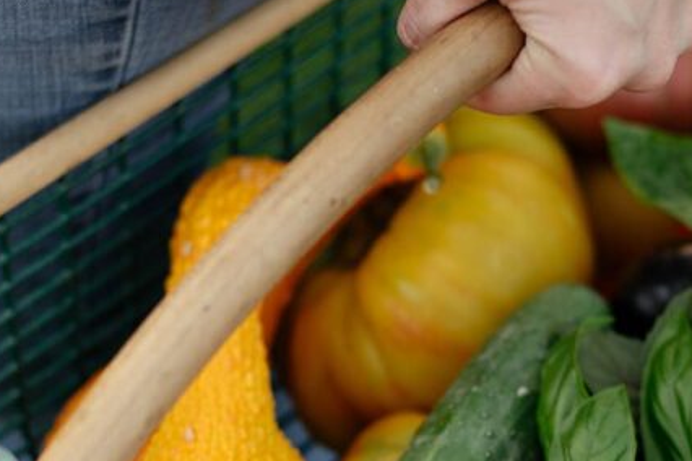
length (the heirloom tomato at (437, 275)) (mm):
149
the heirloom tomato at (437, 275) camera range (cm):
110
